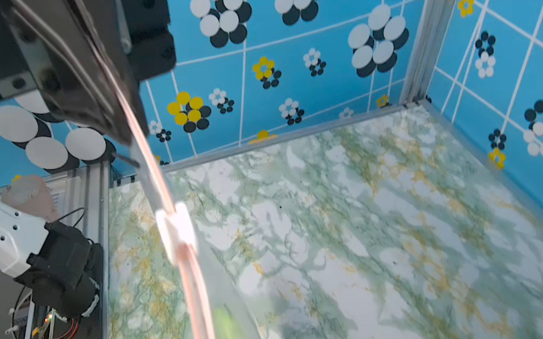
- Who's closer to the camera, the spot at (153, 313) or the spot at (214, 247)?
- The spot at (153, 313).
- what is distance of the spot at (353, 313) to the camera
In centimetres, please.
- 51.9 cm.
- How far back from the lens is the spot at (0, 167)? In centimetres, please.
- 67.7 cm.
